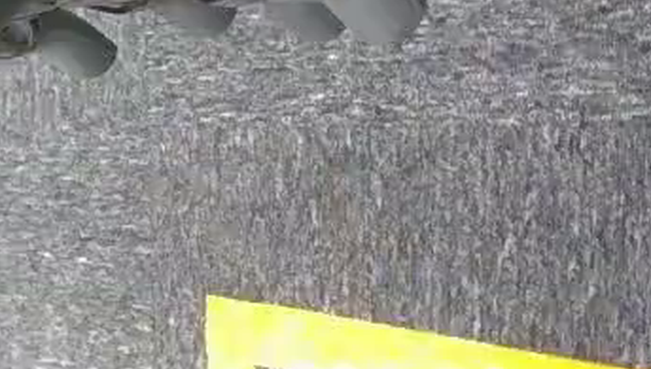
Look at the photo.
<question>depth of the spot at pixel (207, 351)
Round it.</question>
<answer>72 cm.</answer>
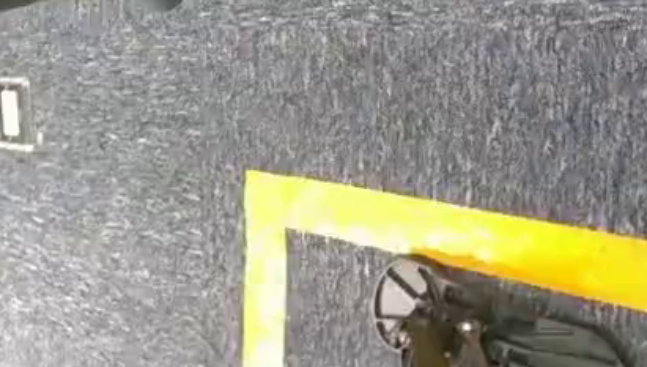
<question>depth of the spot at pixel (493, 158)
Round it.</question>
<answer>59 cm.</answer>
